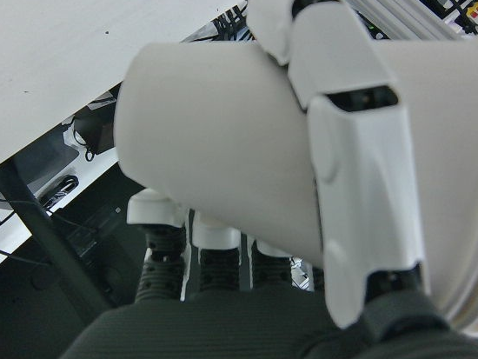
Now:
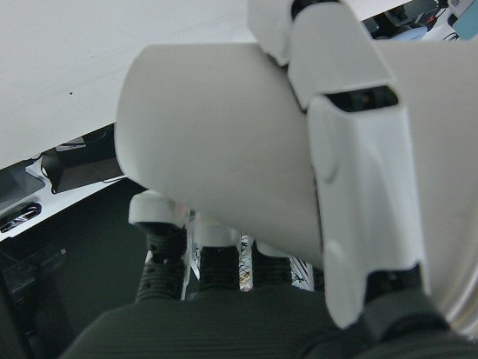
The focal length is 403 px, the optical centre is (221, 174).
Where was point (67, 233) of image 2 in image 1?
[116, 192]
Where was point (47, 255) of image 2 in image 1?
[102, 216]
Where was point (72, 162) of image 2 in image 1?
[108, 117]
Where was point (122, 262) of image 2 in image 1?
hidden
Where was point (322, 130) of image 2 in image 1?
moved
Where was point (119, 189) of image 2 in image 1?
hidden
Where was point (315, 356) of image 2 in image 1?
on the gripper
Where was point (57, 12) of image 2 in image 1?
out of view
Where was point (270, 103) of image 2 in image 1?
moved
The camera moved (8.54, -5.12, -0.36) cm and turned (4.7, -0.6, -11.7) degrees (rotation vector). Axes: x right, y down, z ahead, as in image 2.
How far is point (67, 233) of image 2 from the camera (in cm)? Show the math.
In image 1: (116, 192)
Lens distortion: small
Corrected for the turn = (116, 192) rotated by (-4.7, 0.6, 11.7) degrees = (115, 204)
Shift in x = 115 - 67 = 48 px
Pixels from centre = 115 - 221 = -106 px
Depth = (focal length · move right - pixels from centre · move ahead) / shift = (403 · 8.54 - (-106) · (-0.36)) / 48 = (3441.62 - 38.16) / 48 = 3403.46 / 48 = 70.9 cm
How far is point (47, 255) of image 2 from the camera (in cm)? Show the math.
In image 1: (102, 216)
Lens distortion: small
Corrected for the turn = (102, 216) rotated by (-4.7, 0.6, 11.7) degrees = (96, 224)
Shift in x = 96 - 47 = 49 px
Pixels from centre = 96 - 221 = -125 px
Depth = (focal length · move right - pixels from centre · move ahead) / shift = (403 · 8.54 - (-125) · (-0.36)) / 49 = (3441.62 - 45) / 49 = 3396.62 / 49 = 69.3 cm
